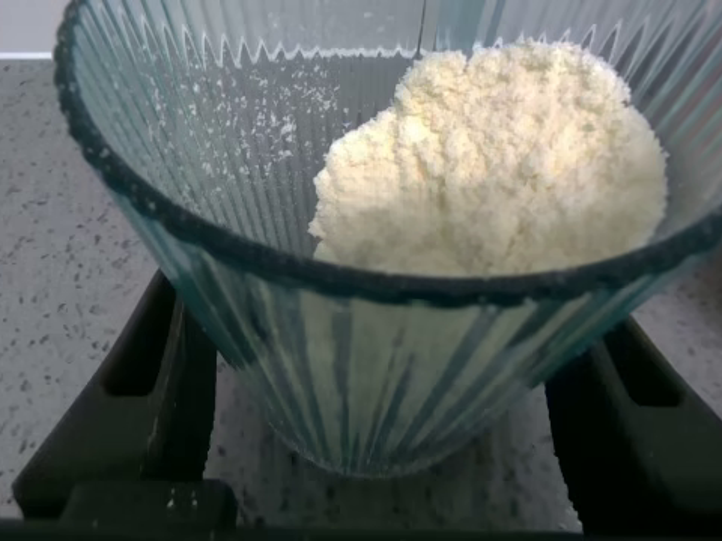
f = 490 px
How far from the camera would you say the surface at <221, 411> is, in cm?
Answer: 14.9
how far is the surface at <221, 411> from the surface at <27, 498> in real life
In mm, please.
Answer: 89
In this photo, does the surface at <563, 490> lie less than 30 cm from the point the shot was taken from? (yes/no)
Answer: Yes
